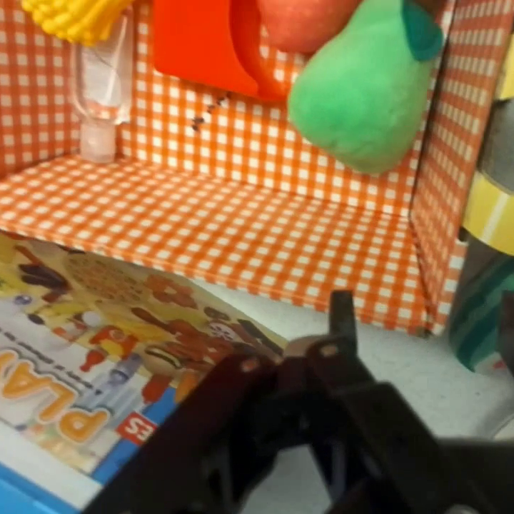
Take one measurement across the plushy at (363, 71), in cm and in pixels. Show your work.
Actual span ~ 5.6 cm
Edge pixels: (323, 45), (425, 112)
Apparent span = sqrt((425 - 323)**2 + (112 - 45)**2) = 122 px
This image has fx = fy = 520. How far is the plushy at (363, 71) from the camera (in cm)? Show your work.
Depth = focal length * actual span / apparent span = 520 * 5.6 / 122 = 23.9 cm
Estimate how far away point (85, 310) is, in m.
0.293
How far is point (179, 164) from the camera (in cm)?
33.2
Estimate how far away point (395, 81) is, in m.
0.231
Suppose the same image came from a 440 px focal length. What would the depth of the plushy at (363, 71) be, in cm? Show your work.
Depth = focal length * actual span / apparent span = 440 * 5.6 / 122 = 20.2 cm
